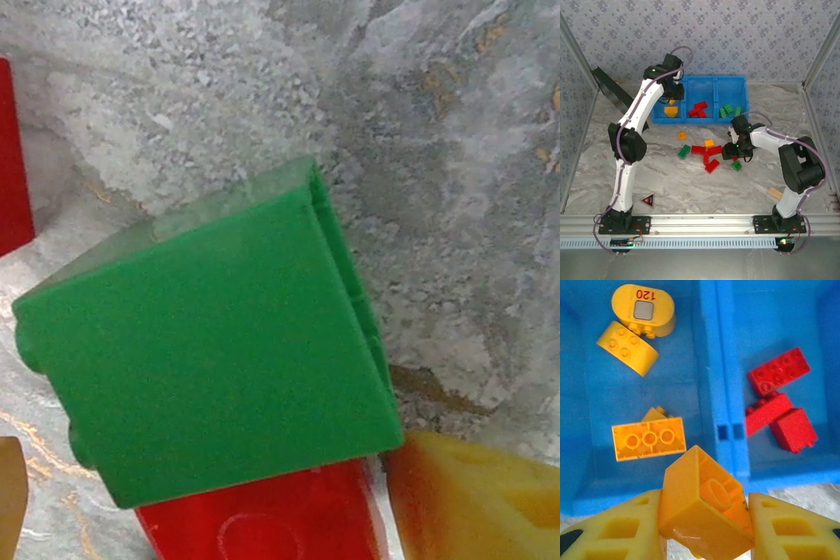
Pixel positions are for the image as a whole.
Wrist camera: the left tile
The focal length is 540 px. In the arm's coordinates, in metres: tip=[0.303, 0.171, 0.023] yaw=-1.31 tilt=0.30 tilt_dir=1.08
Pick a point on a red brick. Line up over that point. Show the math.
Red brick: at (261, 540)
Going straight down, the gripper lands at: (207, 460)
Gap right in the picture ≈ 0.011 m
Gap up in the picture ≈ -0.004 m
Picture right, in the arm's axes = (cos(yaw), sin(yaw)) = (cos(-1.31), sin(-1.31)) = (0.258, -0.966)
Picture up, in the arm's axes = (-sin(yaw), cos(yaw)) = (0.966, 0.258)
Move = gap right * picture right + gap up * picture up = 0.011 * (0.258, -0.966) + (-0.004) * (0.966, 0.258) = (-0.001, -0.012) m
Target = tip + move = (0.303, 0.171) + (-0.001, -0.012) = (0.302, 0.159) m
Length of the move = sqrt((-0.001)^2 + (-0.012)^2) = 0.012 m
Lined up already (within 0.02 m)? 0.012 < 0.02, so yes
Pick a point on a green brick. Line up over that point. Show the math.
Green brick: at (207, 350)
Going straight down, the gripper lands at: (207, 460)
Gap right in the picture ≈ 0.006 m
Gap up in the picture ≈ 0.031 m
Picture right, in the arm's axes = (cos(yaw), sin(yaw)) = (cos(-1.31), sin(-1.31)) = (0.258, -0.966)
Picture up, in the arm's axes = (-sin(yaw), cos(yaw)) = (0.966, 0.258)
Move = gap right * picture right + gap up * picture up = 0.006 * (0.258, -0.966) + 0.031 * (0.966, 0.258) = (0.031, 0.002) m
Target = tip + move = (0.303, 0.171) + (0.031, 0.002) = (0.334, 0.173) m
Length of the move = sqrt(0.031^2 + 0.002^2) = 0.031 m
Lined up already (within 0.02 m)? 0.031 >= 0.02, so no
